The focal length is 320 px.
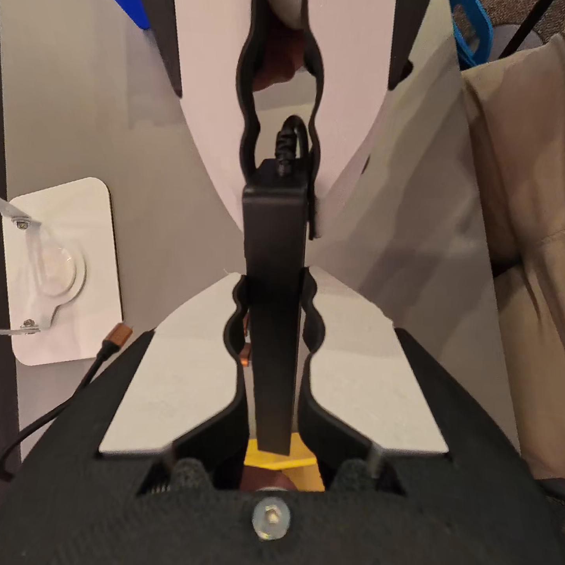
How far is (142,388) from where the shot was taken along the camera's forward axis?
0.073m

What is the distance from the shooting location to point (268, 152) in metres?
0.363

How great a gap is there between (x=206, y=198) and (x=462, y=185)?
0.272 meters

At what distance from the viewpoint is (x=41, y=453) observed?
0.058 m

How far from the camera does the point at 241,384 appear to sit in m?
0.075

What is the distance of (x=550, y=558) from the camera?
4.7 centimetres

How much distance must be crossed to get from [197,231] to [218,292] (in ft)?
0.923

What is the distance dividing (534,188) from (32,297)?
0.594 meters

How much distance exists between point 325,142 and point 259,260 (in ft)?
0.154

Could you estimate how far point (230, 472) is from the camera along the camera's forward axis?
257 mm

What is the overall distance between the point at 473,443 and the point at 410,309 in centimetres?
27.1

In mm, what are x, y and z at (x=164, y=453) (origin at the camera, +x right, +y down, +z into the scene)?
(-23, 34, 59)

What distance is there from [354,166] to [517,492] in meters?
0.101

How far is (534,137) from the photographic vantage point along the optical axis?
0.334 m

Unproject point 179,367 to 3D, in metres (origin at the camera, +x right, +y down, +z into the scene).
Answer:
(-0.027, 0.022, 0.079)

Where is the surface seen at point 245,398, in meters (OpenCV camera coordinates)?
(-0.009, 0.028, 0.074)

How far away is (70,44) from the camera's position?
429 millimetres

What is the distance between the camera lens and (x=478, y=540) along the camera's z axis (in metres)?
0.049
